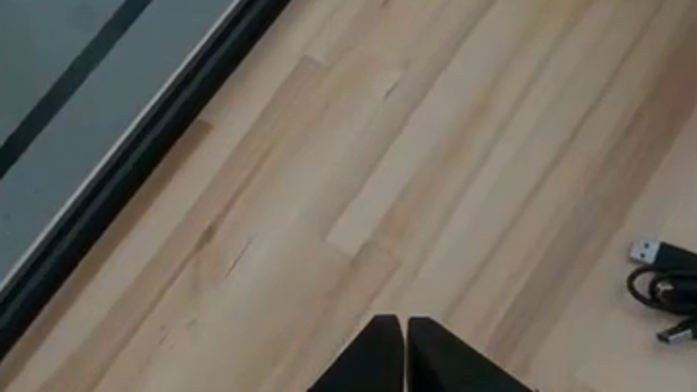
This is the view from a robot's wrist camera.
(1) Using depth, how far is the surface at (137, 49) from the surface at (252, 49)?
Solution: 139.3 cm
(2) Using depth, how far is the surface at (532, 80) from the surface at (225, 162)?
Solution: 20.8 cm
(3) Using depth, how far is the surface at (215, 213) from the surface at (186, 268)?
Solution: 4.0 cm
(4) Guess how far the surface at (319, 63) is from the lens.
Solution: 45.0 cm
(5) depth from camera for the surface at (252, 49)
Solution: 46.6 cm
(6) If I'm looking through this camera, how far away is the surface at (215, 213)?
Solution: 41.6 cm
